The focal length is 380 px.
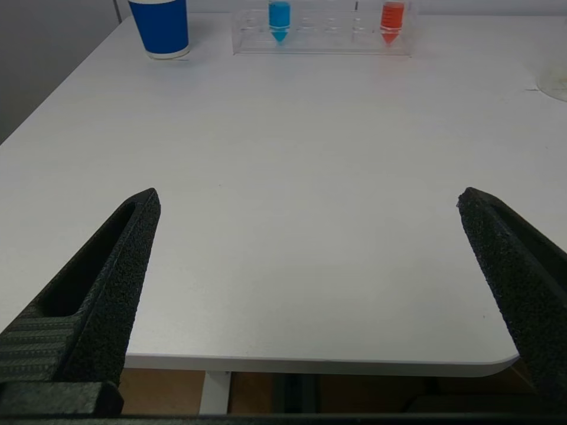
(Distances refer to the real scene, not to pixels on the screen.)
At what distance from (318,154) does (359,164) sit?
0.128ft

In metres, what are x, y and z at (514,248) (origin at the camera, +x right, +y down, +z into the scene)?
(0.056, 0.009, 0.092)

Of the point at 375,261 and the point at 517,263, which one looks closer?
the point at 517,263

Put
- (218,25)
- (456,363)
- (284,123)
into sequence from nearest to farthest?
(456,363)
(284,123)
(218,25)

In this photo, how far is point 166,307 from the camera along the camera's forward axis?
0.240 m

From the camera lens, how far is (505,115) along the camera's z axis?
40.5cm

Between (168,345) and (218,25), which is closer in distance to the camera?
(168,345)

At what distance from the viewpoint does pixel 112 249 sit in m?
0.093

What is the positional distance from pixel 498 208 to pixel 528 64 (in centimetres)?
51.8

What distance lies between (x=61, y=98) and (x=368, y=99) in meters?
0.357

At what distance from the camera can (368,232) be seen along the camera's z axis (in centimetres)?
28.4

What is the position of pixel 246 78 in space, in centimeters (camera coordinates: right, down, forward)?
(-4.6, -16.7, 47.1)

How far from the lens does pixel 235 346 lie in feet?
0.726

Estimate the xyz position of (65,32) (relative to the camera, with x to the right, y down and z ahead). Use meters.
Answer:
(-0.409, -0.338, 0.705)

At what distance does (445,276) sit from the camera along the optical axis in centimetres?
25.6

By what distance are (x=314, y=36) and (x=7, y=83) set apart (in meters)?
0.675

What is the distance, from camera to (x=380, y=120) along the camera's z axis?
0.396m

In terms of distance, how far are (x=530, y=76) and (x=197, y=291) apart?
1.591 feet

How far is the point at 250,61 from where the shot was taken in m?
0.511

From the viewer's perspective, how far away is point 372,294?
0.246 meters

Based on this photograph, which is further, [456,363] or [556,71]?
[556,71]

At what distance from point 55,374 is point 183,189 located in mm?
265

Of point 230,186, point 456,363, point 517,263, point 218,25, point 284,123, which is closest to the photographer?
point 517,263
